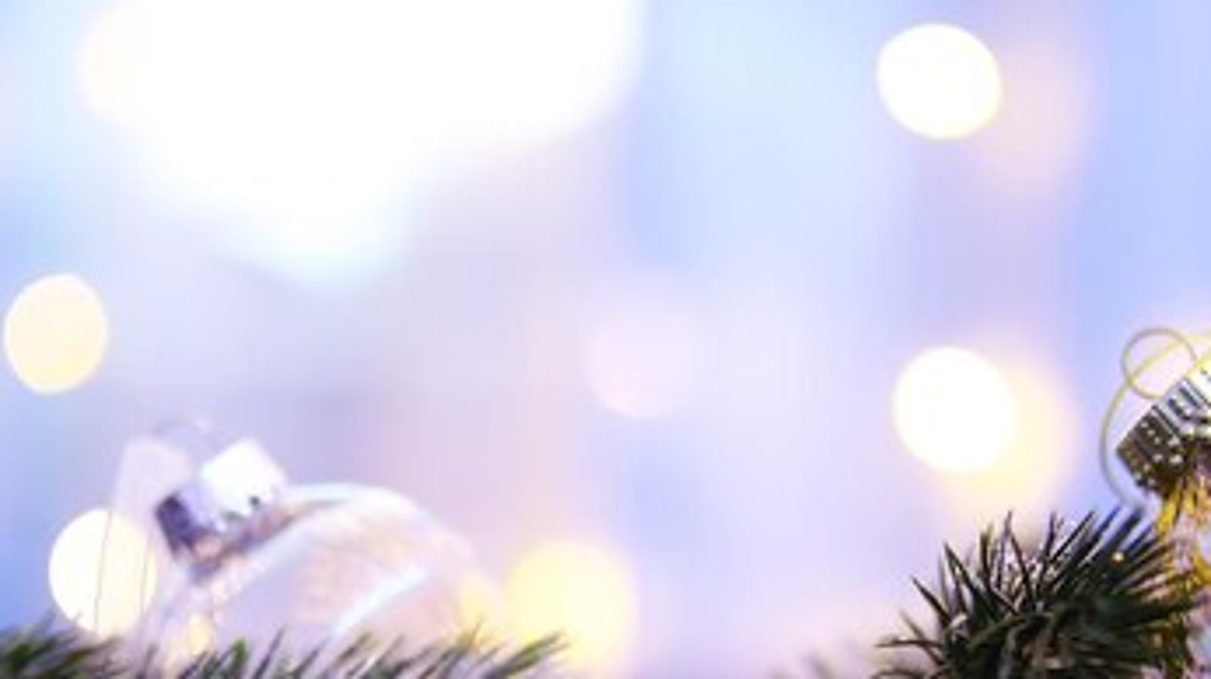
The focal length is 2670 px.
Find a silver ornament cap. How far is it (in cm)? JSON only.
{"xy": [1202, 404], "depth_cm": 43.2}
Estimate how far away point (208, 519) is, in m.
0.495
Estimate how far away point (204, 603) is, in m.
0.502
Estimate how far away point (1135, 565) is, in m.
0.427
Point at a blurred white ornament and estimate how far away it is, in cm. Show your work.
Position in the image: (274, 558)
Edges: (110, 523), (470, 586)
Apparent size = √((470 - 110)² + (586 - 523)²) = 365 px
Physical size ≈ 6.9 cm
Distance from the camera = focal length · physical size / apparent size = 2670 · 6.9 / 365 = 50.5 cm
